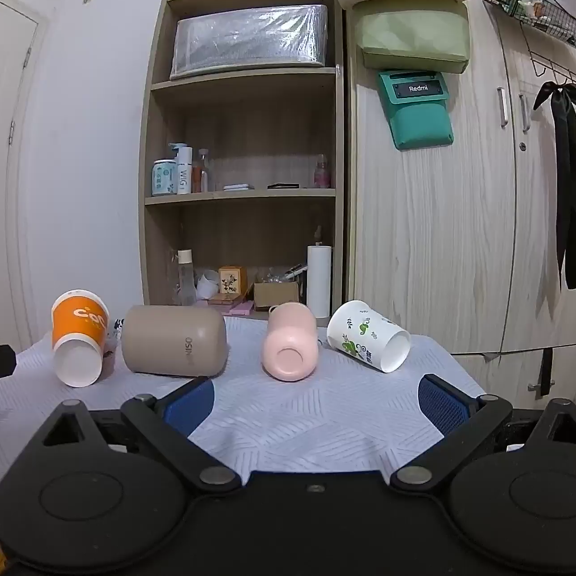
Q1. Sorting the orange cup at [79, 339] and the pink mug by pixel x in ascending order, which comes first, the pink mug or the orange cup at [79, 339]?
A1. the orange cup

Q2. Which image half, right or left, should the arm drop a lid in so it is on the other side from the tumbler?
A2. right

